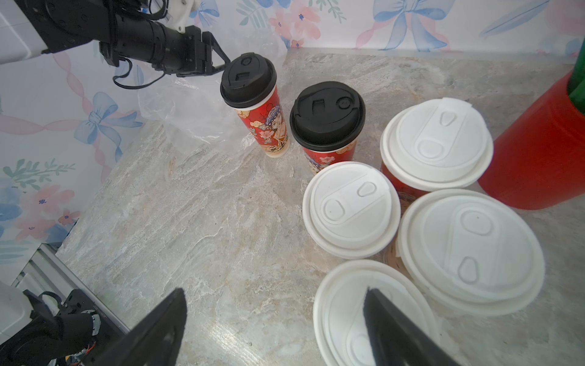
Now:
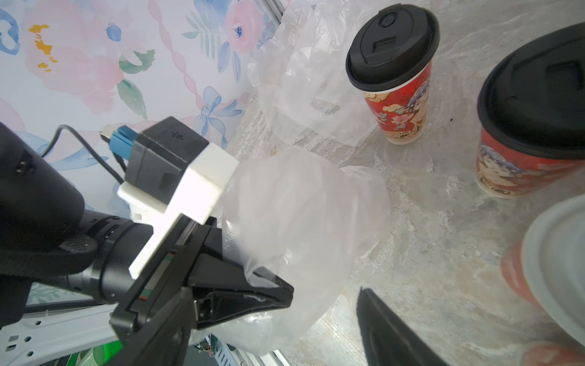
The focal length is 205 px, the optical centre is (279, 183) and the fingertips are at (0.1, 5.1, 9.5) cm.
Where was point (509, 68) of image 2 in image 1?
[298, 99]
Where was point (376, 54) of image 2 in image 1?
[237, 81]
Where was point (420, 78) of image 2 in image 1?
[269, 103]
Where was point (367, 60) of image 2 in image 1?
[231, 84]
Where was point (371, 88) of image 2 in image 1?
[236, 105]
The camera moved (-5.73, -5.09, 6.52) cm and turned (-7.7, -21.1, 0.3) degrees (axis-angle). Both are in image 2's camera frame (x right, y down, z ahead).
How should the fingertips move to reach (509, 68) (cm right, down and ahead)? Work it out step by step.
Match in image 1: (298, 99)
Lens distortion: small
Corrected for the turn = (298, 99) rotated by (7.7, 21.1, -0.3) degrees = (385, 52)
Disparity in x = 385 − 509 = -124 px
Pixels from centre = 385 − 279 = 106 px
Depth = (focal length × move right − pixels from centre × move ahead) ÷ disparity = (205 × (-5.73) − 106 × 6.52) ÷ (-124) = (-1174.65 − 691.12) ÷ (-124) = -1865.77 ÷ (-124) = 15.0 cm
Right of the camera ≈ 16.9 cm
Down from the camera ≈ -7.8 cm
Offset = (right, down, depth) − fingertips = (16.9, -7.8, 15.0) − (0.1, 5.1, 9.5) = (16.8, -12.9, 5.5) cm
Between the fingers? no
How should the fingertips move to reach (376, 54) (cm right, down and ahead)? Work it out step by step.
Match in image 1: (237, 81)
Lens distortion: small
Corrected for the turn = (237, 81) rotated by (7.7, 21.1, -0.3) degrees = (313, 45)
Disparity in x = 313 − 376 = -63 px
Pixels from centre = 313 − 279 = 34 px
Depth = (focal length × move right − pixels from centre × move ahead) ÷ disparity = (205 × (-5.73) − 34 × 6.52) ÷ (-63) = (-1174.65 − 221.68) ÷ (-63) = -1396.33 ÷ (-63) = 22.2 cm
Right of the camera ≈ 10.5 cm
Down from the camera ≈ -13.1 cm
Offset = (right, down, depth) − fingertips = (10.5, -13.1, 22.2) − (0.1, 5.1, 9.5) = (10.4, -18.2, 12.7) cm
Between the fingers? no
